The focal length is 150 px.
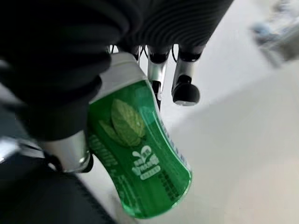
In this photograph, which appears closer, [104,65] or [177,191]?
[104,65]

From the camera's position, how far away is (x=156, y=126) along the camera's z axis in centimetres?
10.2

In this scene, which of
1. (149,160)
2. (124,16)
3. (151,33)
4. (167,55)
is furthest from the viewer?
(167,55)

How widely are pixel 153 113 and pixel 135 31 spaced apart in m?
0.052

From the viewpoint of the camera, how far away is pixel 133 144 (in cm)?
10.1

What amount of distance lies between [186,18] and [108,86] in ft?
0.172

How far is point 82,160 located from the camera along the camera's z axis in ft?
0.273

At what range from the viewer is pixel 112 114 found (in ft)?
0.291

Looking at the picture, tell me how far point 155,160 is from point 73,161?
0.052 meters

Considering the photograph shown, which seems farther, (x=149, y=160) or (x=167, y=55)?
(x=167, y=55)

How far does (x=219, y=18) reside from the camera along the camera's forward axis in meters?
0.074

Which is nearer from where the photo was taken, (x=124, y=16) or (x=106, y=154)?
(x=124, y=16)

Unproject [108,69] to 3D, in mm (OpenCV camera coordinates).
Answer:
(-20, -29, 86)

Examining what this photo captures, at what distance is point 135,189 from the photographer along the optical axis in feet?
0.361

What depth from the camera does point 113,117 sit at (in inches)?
3.53

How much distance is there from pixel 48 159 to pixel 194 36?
4.23 inches

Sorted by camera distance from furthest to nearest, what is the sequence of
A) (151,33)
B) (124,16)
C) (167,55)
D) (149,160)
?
1. (167,55)
2. (149,160)
3. (151,33)
4. (124,16)

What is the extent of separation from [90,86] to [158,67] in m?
0.102

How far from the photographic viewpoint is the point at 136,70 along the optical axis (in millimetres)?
93

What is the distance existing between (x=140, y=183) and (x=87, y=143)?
0.050 metres

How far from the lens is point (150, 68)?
15.1 cm

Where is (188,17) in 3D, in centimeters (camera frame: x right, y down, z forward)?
(2.2, -4.8, 7.1)

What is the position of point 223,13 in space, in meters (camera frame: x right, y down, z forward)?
(0.039, -0.051, 0.071)
